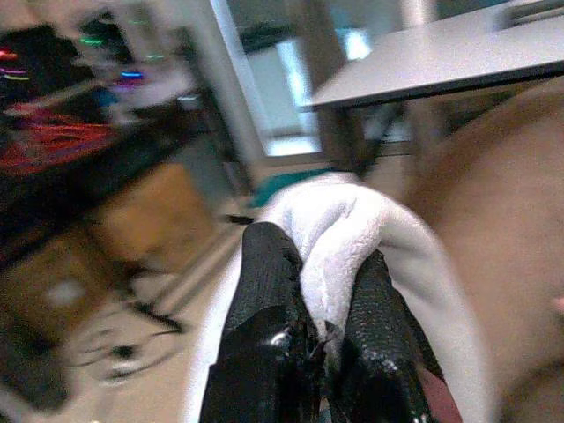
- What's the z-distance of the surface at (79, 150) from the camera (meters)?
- The depth is 1.051 meters.
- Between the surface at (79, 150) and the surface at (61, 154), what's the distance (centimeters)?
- Roughly 5.6 centimeters.
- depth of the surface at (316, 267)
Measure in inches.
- Close to 2.6 inches.
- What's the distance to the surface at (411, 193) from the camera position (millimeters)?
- 460 millimeters or so.
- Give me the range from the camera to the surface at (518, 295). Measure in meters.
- Its depth is about 0.419 meters.
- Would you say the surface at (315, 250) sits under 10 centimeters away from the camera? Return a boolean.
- true
